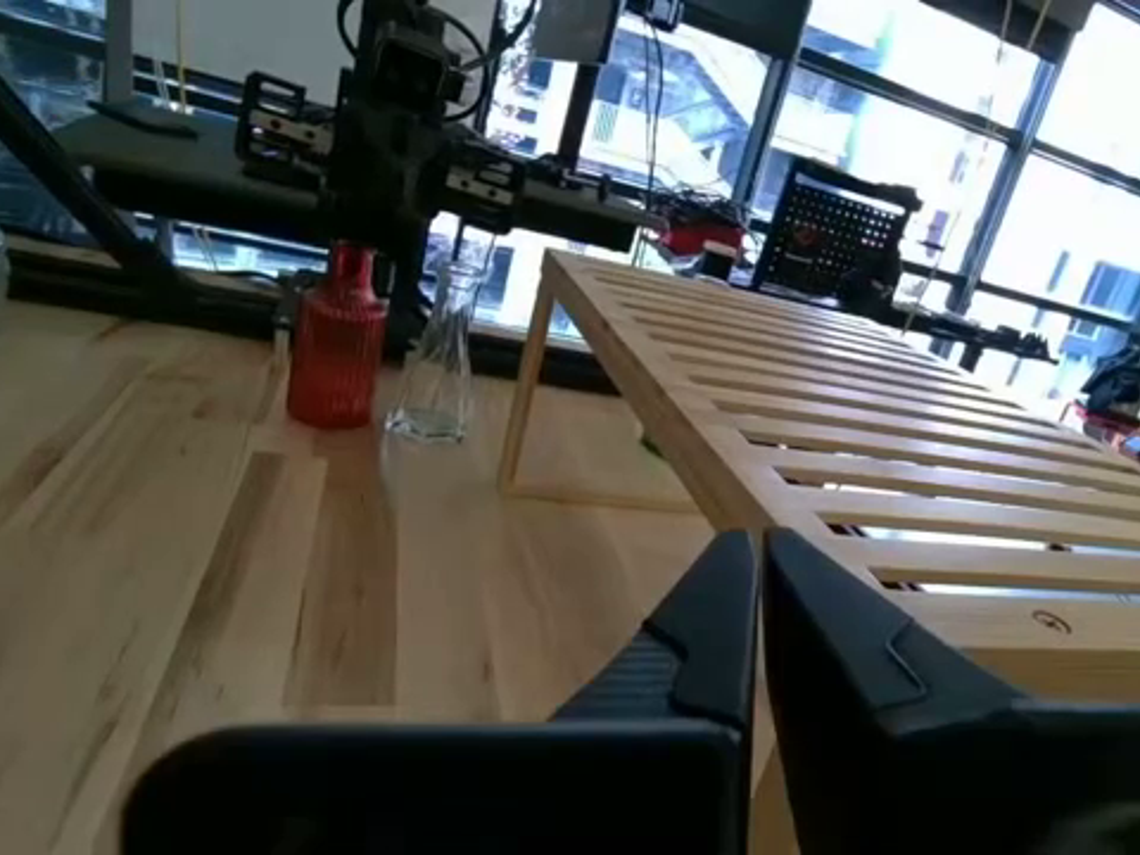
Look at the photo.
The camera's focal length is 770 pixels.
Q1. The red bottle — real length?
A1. 12.9 centimeters

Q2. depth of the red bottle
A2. 53.0 centimeters

